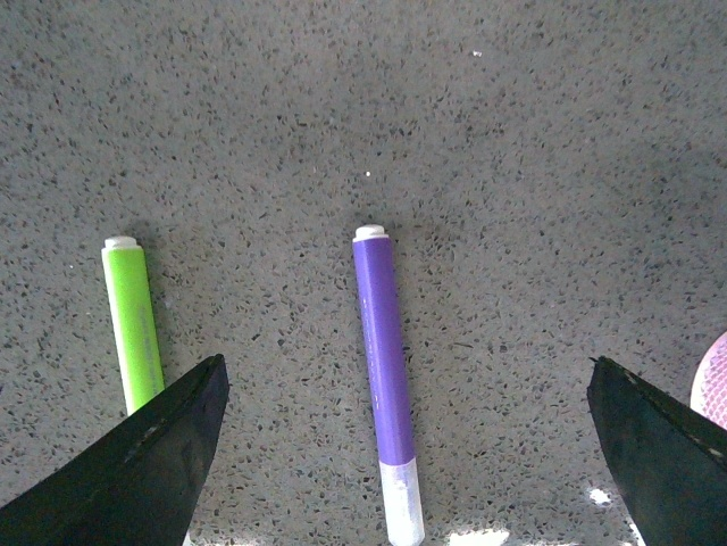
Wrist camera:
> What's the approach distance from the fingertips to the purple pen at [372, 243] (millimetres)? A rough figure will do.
87 mm
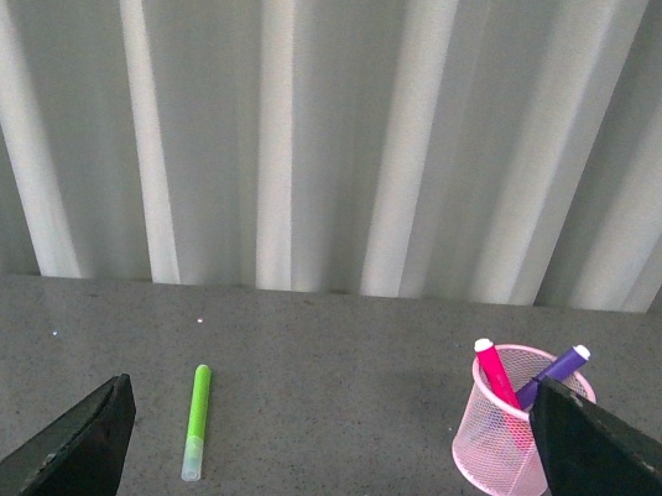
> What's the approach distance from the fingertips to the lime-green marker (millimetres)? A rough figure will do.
245 mm
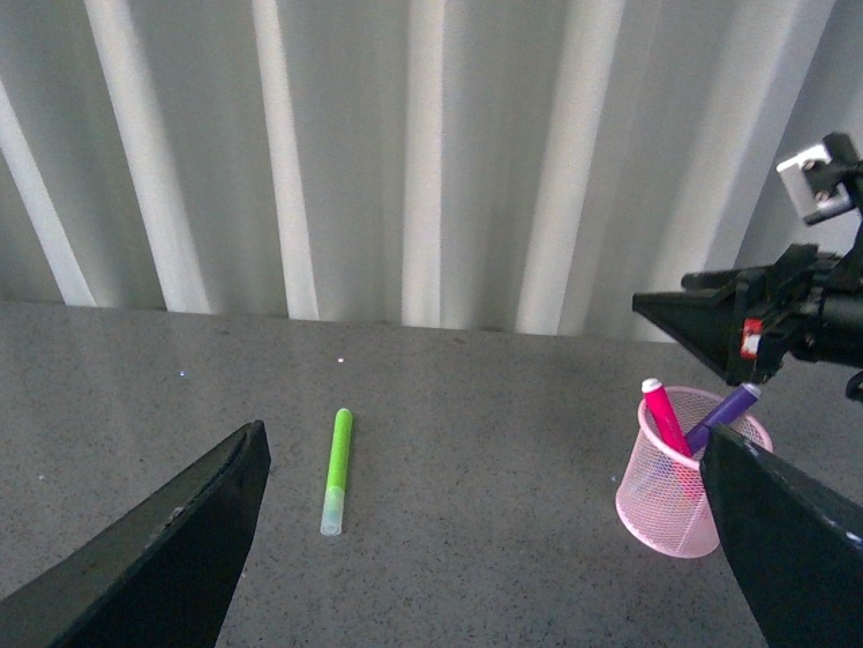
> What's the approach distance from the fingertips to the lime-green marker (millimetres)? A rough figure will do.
246 mm
